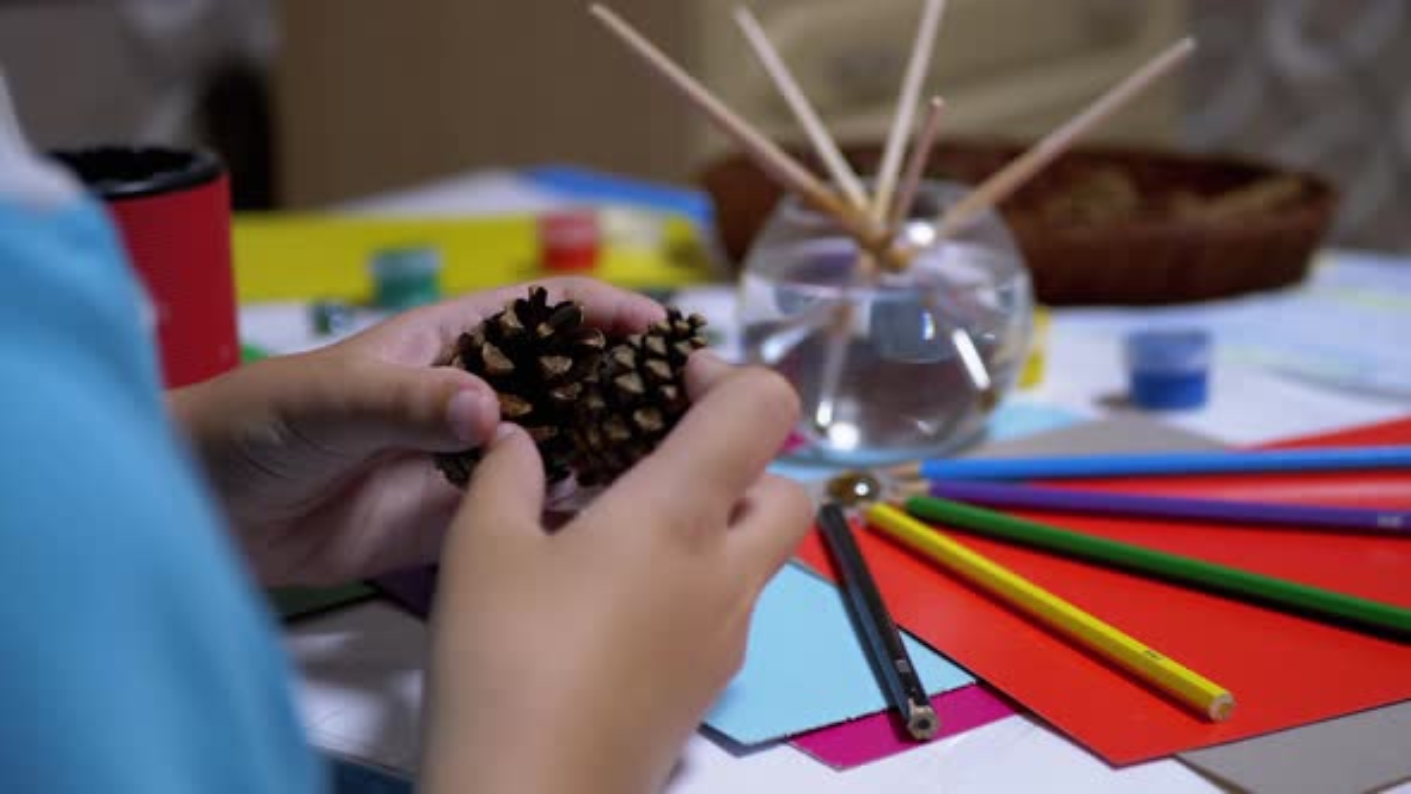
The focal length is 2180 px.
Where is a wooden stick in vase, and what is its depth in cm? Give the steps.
Position in the image: (1058, 142)
Edge pixels: (936, 233), (1194, 41)
Apparent size = √((1194 − 936)² + (233 − 41)²) = 322 px
Real size ≈ 12.6 cm
Distance = focal length × real size ÷ apparent size = 2180 × 12.6 ÷ 322 = 85.3 cm
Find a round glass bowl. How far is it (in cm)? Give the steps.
Position in the image: (888, 331)
Edge pixels: (740, 309), (1027, 350)
Apparent size = √((1027 − 740)² + (350 − 309)²) = 290 px
Real size ≈ 11.3 cm
Distance = focal length × real size ÷ apparent size = 2180 × 11.3 ÷ 290 = 84.9 cm
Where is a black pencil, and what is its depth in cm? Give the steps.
Position in the image: (876, 627)
Edge pixels: (823, 505), (926, 737)
Apparent size = √((926 − 823)² + (737 − 505)²) = 254 px
Real size ≈ 8.2 cm
Distance = focal length × real size ÷ apparent size = 2180 × 8.2 ÷ 254 = 70.4 cm
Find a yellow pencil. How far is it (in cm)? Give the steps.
Position in the image: (1060, 615)
Edge pixels: (869, 510), (1232, 711)
Apparent size = √((1232 − 869)² + (711 − 510)²) = 415 px
Real size ≈ 13.3 cm
Distance = focal length × real size ÷ apparent size = 2180 × 13.3 ÷ 415 = 69.9 cm
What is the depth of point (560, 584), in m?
0.587
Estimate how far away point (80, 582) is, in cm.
49.4
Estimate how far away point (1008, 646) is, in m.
0.707
